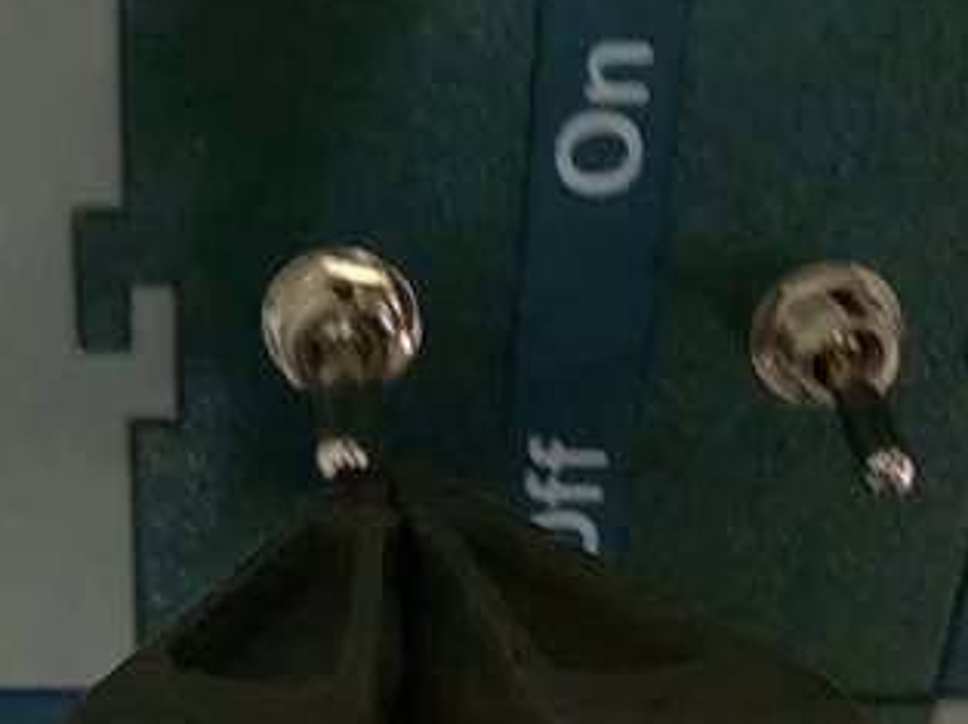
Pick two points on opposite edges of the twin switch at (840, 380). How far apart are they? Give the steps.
Physical size ≈ 1.4 cm
Edges: (762, 387), (897, 375)
Size in the image = √((897 - 762)² + (387 - 375)²) = 136 px
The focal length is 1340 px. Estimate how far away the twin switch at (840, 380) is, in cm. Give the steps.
Distance from the camera = focal length · physical size / size in the image = 1340 · 1.4 / 136 = 13.8 cm
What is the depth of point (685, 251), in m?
0.147
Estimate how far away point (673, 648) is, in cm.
9.0
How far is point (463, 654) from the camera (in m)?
0.106
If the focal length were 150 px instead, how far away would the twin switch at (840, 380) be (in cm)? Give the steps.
Distance from the camera = focal length · physical size / size in the image = 150 · 1.4 / 136 = 1.5 cm
